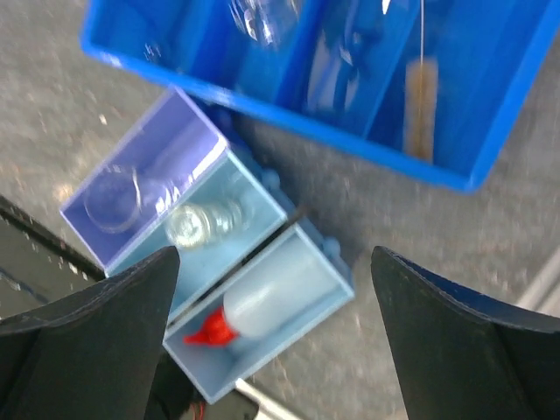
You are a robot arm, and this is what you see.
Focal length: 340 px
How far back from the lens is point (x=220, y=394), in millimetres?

~311 mm

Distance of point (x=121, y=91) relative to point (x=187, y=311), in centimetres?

~25.1 cm

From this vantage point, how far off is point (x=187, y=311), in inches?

~12.4 in

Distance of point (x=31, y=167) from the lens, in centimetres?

~40.5 cm

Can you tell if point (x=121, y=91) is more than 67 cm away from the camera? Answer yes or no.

no

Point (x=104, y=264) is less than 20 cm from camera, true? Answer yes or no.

no

